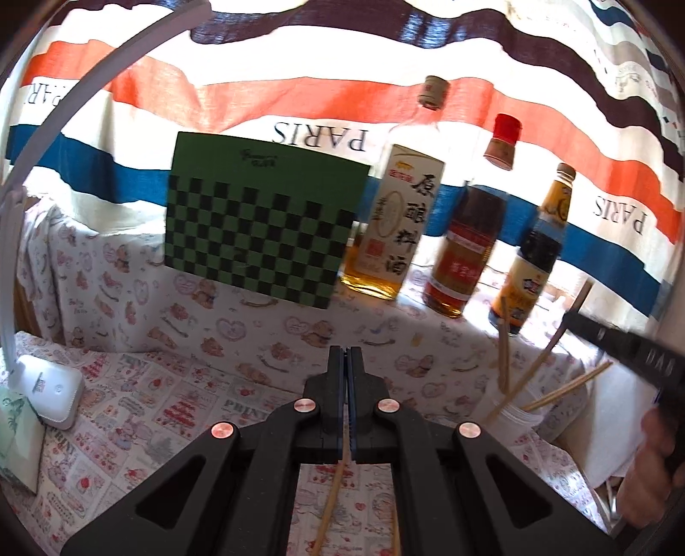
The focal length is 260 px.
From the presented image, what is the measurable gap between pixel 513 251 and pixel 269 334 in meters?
0.322

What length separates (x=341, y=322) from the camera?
0.884 feet

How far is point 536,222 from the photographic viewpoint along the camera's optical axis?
0.259 meters

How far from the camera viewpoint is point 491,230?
0.837 ft

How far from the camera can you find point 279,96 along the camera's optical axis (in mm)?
229

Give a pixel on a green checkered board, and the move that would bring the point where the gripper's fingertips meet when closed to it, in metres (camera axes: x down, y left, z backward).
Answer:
(260, 223), offset (-0.085, 0.064, -0.071)

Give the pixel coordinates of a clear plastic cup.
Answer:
(516,417)

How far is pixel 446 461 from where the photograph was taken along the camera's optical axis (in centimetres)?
6.1

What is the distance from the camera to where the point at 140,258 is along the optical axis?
240mm

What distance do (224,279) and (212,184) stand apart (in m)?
0.087

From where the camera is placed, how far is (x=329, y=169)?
18.3 centimetres

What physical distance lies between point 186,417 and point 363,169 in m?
0.295

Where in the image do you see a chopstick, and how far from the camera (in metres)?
[331,505], 0.183 metres

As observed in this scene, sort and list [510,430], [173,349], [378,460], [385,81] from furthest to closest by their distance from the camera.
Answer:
[173,349] → [385,81] → [510,430] → [378,460]

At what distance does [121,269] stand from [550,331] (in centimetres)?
64.9

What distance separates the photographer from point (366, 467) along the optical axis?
0.234 metres

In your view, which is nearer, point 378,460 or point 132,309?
point 378,460

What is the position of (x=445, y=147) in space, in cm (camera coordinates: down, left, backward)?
(-14.2, -10.7, -22.8)

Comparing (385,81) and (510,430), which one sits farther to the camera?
(385,81)

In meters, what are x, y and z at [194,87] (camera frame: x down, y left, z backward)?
(-0.224, 0.165, -0.198)
